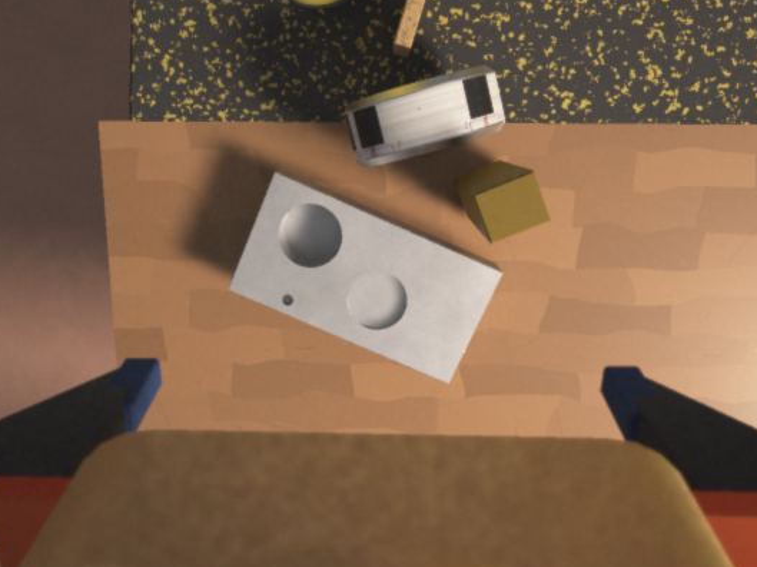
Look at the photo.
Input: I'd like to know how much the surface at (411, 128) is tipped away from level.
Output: 13°
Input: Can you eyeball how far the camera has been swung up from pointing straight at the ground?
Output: 11°
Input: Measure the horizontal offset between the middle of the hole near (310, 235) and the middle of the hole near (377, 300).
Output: 2 in
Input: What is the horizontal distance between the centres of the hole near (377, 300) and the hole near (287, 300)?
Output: 2 in
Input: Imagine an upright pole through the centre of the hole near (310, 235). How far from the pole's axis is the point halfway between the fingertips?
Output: 2 in
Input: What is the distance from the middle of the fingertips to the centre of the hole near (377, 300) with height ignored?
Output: 2 in
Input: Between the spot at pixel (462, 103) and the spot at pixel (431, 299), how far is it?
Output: 5 in
